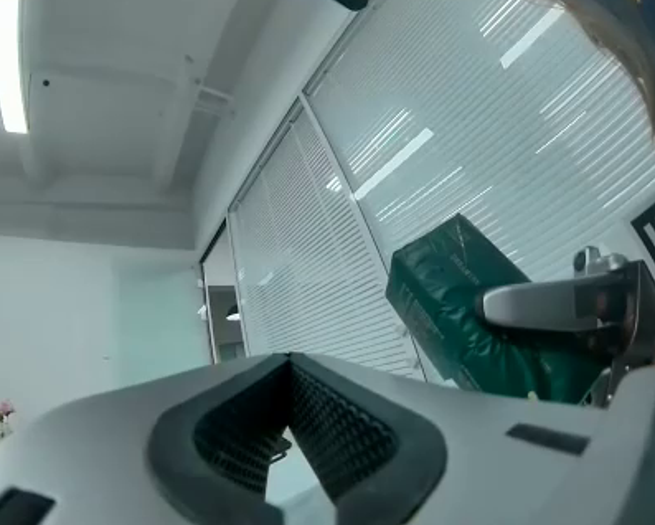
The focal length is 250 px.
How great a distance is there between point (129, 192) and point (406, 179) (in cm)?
295.4

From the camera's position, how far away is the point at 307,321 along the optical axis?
1116 mm

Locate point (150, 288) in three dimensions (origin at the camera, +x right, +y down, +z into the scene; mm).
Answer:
(-1631, 277, 1982)

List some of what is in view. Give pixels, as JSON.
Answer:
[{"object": "packet", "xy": [461, 309]}]

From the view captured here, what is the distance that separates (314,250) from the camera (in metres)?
1.090

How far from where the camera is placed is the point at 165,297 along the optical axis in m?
2.043

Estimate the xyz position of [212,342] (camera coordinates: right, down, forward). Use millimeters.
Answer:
(-1066, 782, 2163)

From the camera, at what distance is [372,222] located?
33.37 inches

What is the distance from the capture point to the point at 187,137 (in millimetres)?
2122

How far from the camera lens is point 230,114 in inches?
72.70

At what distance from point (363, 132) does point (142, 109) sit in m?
2.153

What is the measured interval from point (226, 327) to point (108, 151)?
3.402 meters

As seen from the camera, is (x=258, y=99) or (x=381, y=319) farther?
(x=258, y=99)

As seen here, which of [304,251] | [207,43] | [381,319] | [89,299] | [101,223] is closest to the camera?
[381,319]

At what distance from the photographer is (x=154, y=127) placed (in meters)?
1.857

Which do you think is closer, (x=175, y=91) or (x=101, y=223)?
(x=175, y=91)

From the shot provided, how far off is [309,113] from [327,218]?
53.4 cm

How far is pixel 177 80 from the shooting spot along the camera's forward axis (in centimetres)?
152.9
